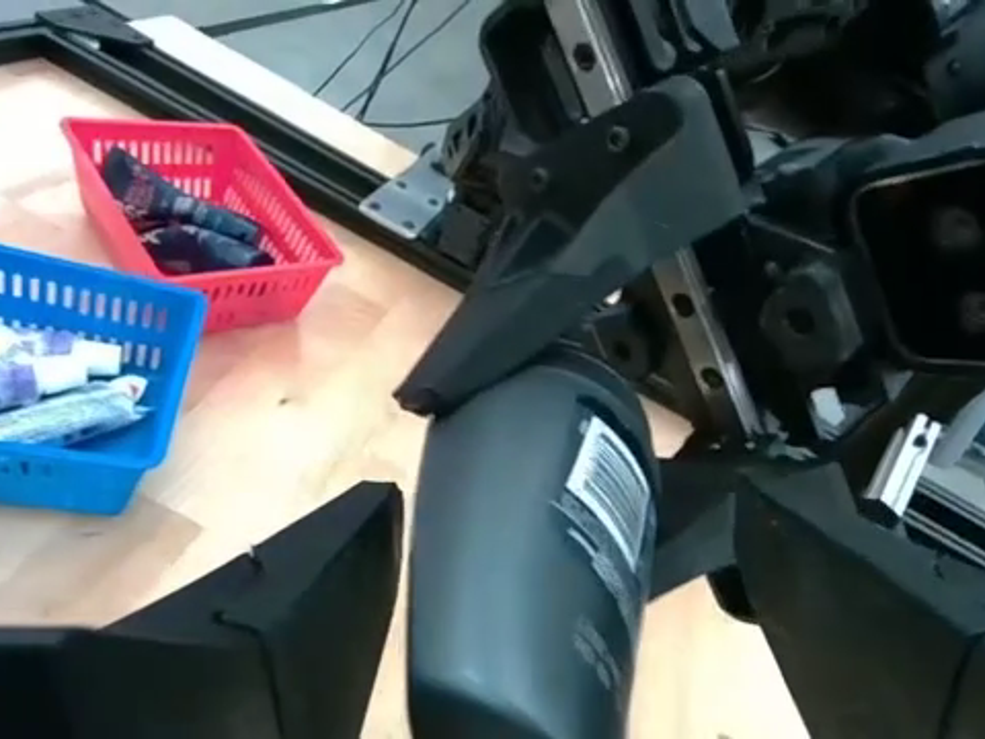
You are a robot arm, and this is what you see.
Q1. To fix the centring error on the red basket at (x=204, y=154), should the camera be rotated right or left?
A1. left

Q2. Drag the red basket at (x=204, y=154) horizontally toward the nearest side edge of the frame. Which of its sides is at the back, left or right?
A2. right

